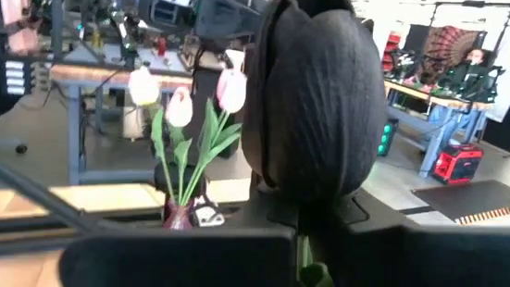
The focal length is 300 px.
[request] Could you tell me how long the pink tulip located at (180, 106) is in the real world? A rough figure will do.
[reply] close to 2 in
[request] From the camera, how far is the pink tulip located at (180, 106)? A rough figure will do.
[reply] Roughly 13 in from the viewpoint.
[request] What's the pink tulip located at (180, 106)'s width? A rough figure will do.
[reply] It's about 1 in across.
